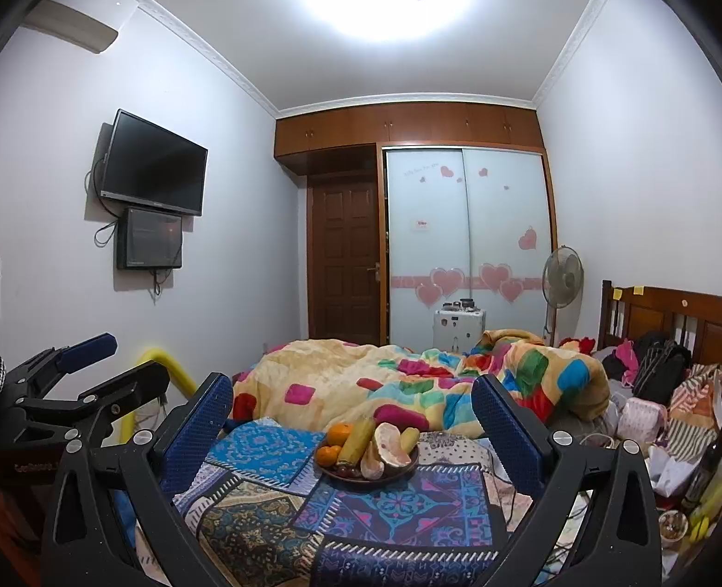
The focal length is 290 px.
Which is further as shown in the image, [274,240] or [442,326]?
[274,240]

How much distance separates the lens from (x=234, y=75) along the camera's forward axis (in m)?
1.593

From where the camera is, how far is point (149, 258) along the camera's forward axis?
3.594 feet

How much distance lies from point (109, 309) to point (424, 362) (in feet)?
4.831

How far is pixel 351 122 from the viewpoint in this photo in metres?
2.286

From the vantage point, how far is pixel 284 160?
100.52 inches

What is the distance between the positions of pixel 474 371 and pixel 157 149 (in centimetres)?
186.7

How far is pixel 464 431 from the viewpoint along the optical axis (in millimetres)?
677

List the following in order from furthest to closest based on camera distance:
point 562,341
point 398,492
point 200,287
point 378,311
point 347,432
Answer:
point 378,311 > point 200,287 > point 562,341 > point 347,432 > point 398,492

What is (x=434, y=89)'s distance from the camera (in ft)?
6.629

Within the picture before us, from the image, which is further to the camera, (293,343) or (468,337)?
(468,337)

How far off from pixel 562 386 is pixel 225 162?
2.242m

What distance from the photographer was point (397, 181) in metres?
2.293

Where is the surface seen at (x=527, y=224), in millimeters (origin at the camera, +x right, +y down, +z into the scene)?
(1402, -585, 2065)

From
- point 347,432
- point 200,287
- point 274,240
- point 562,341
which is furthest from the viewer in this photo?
point 274,240

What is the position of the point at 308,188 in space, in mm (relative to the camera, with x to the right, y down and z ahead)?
(-592, -1190, 3067)

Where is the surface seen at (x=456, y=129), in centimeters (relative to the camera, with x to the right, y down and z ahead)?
(84.7, -143.4, 210.7)

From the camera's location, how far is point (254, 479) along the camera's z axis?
15.44 inches

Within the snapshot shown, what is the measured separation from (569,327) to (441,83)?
224.9cm

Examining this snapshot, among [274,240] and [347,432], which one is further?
[274,240]

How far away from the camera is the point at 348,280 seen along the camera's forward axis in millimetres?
3032

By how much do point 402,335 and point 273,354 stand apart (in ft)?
4.785

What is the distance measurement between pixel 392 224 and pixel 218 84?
1.818 metres
